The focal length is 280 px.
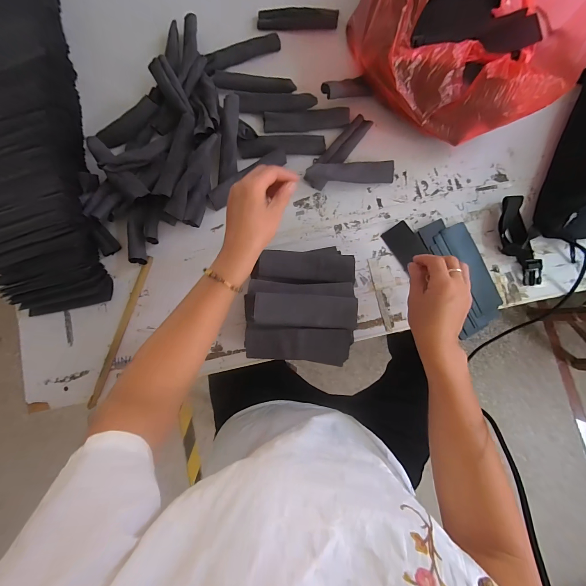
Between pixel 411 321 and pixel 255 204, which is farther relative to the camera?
pixel 411 321

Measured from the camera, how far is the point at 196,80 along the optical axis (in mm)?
497

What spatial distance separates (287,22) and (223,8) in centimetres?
37.1

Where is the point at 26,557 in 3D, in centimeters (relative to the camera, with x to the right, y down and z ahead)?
(-17.3, 17.2, 18.3)

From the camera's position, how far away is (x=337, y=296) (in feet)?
1.359

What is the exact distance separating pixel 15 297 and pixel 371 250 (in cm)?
60.7

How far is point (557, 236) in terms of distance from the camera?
441mm

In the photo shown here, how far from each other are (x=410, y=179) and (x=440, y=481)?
45.2 centimetres

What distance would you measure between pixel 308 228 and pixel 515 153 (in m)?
0.376

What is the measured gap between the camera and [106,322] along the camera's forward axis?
0.494m

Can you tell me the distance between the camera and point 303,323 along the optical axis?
413 mm

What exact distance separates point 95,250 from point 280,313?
1.143 ft

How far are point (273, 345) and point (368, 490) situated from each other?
0.216 metres

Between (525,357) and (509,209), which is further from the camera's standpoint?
(525,357)

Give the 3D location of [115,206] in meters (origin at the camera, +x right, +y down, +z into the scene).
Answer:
(-0.290, -0.142, 0.462)

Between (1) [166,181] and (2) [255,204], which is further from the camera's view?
(1) [166,181]

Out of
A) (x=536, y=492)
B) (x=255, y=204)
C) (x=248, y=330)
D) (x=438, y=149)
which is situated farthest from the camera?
(x=536, y=492)

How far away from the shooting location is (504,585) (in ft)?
0.860

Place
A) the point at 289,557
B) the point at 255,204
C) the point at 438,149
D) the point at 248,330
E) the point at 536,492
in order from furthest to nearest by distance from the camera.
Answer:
the point at 536,492
the point at 438,149
the point at 248,330
the point at 255,204
the point at 289,557

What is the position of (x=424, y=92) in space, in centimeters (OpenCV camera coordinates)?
(19.7, -30.0, 42.2)

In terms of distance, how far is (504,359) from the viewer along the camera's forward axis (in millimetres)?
1161

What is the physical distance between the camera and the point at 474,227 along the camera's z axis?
47.5 cm

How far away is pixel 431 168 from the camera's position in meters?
0.492
